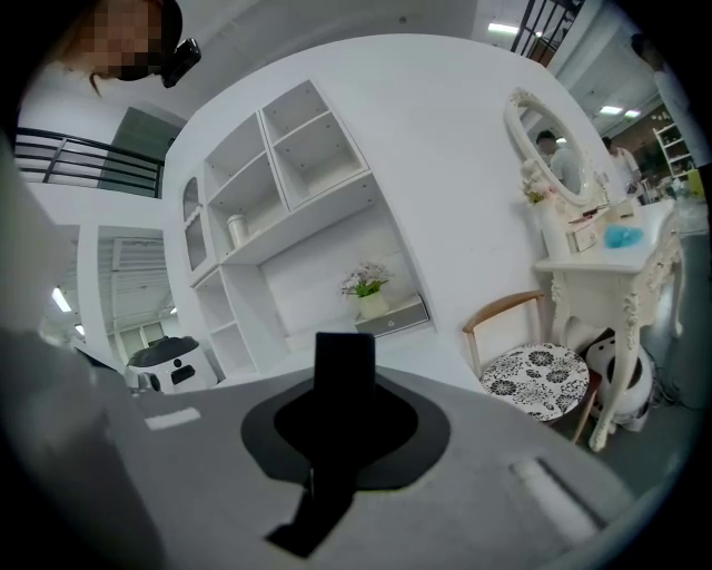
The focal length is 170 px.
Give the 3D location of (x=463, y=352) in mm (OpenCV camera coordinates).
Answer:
(480, 302, 617)

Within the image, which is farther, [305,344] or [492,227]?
[305,344]

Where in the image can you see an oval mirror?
(553,150)

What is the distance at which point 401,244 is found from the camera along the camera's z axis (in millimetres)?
565

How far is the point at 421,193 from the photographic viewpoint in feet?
2.004

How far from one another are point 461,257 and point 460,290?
0.130 meters

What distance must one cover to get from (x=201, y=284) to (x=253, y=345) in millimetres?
403

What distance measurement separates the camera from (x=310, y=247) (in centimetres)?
75.8

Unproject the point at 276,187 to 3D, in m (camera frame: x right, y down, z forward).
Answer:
(-0.381, -0.476, 0.733)

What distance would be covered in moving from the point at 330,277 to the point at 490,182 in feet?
2.709

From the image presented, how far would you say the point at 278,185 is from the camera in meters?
0.502

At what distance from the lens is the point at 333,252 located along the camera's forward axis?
734 millimetres

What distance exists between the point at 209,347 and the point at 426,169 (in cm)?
177.2

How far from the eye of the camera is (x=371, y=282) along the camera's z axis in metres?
0.531

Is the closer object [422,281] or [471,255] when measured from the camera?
[422,281]

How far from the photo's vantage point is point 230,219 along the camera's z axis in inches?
24.53

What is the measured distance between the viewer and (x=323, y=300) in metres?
0.767

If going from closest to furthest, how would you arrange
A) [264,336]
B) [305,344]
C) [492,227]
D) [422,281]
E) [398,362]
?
[398,362] < [422,281] < [492,227] < [264,336] < [305,344]
